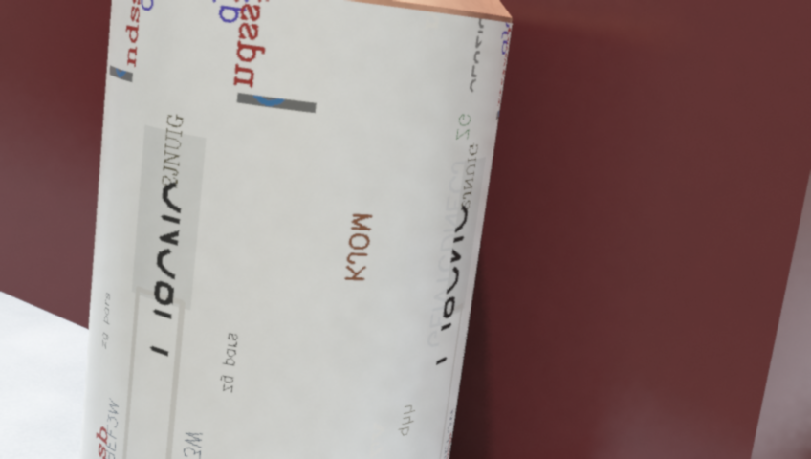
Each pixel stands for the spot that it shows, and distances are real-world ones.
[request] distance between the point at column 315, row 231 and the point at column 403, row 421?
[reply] About 0.040 m
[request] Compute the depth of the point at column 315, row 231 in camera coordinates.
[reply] About 0.170 m
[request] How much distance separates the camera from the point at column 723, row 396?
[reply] About 0.201 m
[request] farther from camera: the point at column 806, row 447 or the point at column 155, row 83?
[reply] The point at column 806, row 447
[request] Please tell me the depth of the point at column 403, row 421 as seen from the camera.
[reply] About 0.187 m
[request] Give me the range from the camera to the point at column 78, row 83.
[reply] About 0.308 m
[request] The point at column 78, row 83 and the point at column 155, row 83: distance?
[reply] About 0.147 m
